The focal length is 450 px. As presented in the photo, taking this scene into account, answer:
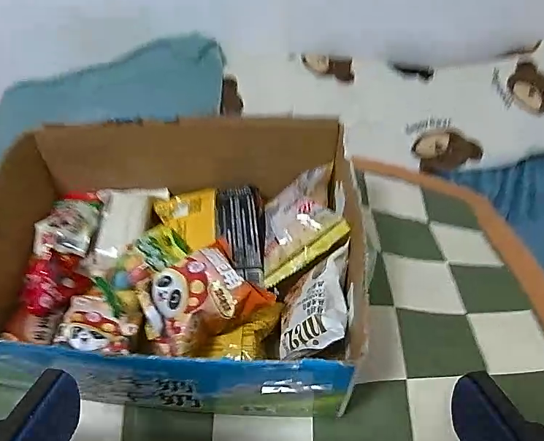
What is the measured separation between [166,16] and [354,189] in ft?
3.250

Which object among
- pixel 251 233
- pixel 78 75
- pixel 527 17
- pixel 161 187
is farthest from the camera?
pixel 78 75

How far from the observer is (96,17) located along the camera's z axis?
1.113 meters

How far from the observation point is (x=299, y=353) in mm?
344

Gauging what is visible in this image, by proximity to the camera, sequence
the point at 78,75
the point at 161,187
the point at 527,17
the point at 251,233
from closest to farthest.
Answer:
the point at 251,233 < the point at 161,187 < the point at 527,17 < the point at 78,75

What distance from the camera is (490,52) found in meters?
1.119

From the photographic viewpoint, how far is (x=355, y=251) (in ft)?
1.131

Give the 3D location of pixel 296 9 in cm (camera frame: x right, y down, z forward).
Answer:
(6.4, -55.7, 109.9)

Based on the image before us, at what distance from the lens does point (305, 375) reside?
10.61 inches

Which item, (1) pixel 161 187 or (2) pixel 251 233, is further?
(1) pixel 161 187

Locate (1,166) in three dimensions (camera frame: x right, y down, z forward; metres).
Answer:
(-0.278, -0.059, 0.403)

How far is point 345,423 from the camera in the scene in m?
0.335

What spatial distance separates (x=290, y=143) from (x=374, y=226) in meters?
0.140

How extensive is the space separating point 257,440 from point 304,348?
0.282 ft

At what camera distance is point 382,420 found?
1.094 feet

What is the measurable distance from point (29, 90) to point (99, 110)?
12.09 inches

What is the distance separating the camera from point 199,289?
32.6 cm

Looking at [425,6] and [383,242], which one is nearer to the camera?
[383,242]

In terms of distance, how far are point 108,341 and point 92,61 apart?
111.9 centimetres

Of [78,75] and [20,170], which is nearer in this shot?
[20,170]

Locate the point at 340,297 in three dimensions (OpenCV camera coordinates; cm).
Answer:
(5.3, 5.9, 34.0)

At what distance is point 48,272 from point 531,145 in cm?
106.6

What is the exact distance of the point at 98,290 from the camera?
41.9 centimetres
